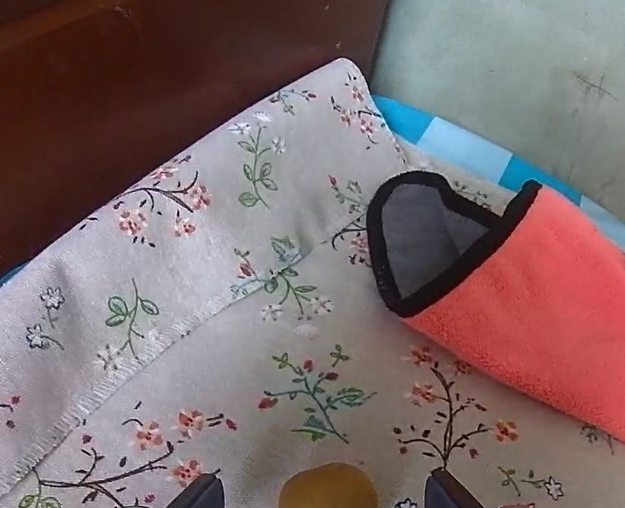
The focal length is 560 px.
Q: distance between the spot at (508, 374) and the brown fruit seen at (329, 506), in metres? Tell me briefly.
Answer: ~0.095 m
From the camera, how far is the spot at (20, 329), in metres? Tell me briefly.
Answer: It's about 0.172 m away.
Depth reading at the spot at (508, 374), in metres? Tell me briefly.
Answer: About 0.210 m from the camera.
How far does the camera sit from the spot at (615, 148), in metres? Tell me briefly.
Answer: The depth is 0.325 m.
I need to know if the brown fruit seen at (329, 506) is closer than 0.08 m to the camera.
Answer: No.
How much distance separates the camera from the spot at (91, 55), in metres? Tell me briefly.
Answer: The spot at (91, 55) sits about 0.178 m away.
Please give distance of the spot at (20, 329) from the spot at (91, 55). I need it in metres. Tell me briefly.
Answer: Just about 0.097 m.
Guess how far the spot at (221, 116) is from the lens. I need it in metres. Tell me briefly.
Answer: 0.263 m.
